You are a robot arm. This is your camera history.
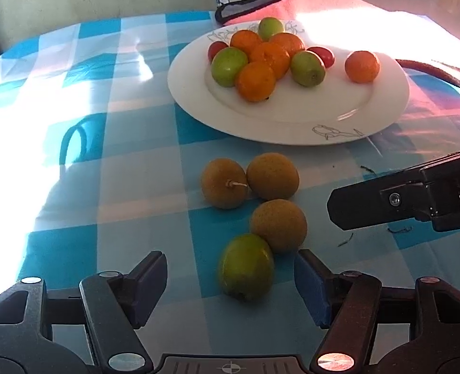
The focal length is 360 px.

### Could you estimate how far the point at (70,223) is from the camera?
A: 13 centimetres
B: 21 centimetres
B

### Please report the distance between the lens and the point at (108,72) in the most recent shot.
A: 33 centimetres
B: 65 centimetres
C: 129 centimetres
A

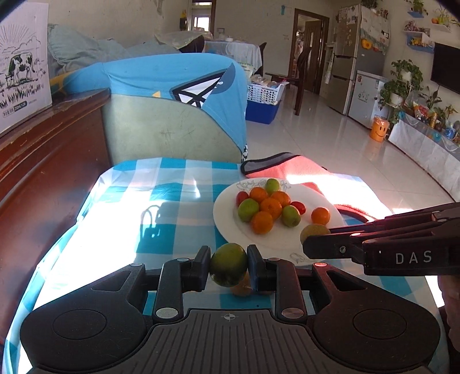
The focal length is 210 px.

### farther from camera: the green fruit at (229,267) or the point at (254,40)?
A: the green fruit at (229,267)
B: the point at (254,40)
B

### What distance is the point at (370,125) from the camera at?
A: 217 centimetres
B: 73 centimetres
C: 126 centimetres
A

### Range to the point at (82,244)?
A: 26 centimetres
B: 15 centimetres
A

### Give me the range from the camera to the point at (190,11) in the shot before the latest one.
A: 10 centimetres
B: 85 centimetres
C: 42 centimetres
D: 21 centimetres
C

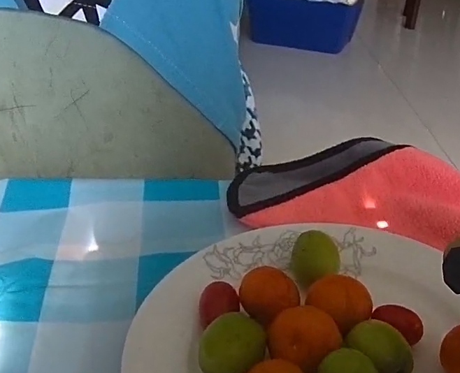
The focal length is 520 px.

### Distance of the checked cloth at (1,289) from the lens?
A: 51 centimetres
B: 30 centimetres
B

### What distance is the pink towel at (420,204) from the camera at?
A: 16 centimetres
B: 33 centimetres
B

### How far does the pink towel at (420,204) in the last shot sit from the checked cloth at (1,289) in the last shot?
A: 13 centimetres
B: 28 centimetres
B

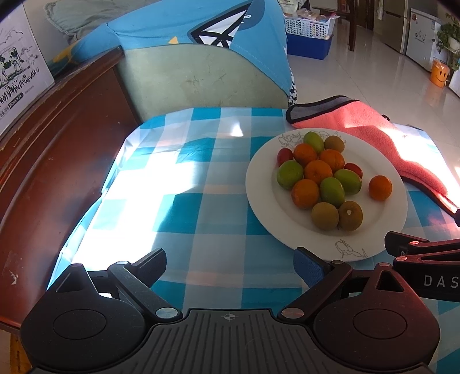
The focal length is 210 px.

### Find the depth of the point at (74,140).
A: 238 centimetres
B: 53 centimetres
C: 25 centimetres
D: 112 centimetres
C

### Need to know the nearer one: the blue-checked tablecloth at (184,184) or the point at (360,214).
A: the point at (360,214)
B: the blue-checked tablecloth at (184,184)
A

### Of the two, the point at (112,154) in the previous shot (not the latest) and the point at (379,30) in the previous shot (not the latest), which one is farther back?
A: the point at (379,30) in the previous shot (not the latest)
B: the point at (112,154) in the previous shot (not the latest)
A

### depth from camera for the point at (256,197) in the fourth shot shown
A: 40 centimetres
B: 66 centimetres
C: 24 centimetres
C

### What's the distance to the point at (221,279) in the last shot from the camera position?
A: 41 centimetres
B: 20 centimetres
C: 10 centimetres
B

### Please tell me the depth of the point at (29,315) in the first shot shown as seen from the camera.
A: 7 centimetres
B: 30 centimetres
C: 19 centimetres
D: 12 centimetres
A

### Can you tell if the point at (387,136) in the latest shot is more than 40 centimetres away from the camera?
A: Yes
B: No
B

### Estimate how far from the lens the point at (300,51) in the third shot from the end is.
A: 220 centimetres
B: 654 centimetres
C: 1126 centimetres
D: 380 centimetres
D

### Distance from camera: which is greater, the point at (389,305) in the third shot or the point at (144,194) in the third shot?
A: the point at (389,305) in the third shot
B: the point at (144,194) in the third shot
B

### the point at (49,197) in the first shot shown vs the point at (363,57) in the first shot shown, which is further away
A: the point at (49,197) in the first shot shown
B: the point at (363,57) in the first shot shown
B

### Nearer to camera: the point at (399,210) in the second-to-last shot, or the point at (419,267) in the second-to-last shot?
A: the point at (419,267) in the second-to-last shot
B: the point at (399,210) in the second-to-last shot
A

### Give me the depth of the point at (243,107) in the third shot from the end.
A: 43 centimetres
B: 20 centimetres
A

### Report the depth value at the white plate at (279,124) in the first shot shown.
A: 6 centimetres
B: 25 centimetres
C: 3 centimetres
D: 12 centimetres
B

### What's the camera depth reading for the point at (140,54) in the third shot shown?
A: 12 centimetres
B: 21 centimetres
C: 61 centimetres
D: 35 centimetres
D

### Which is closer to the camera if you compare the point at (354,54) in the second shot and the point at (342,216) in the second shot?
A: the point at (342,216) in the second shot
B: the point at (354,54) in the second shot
A

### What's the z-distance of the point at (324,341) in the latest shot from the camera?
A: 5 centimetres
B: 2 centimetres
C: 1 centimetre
A

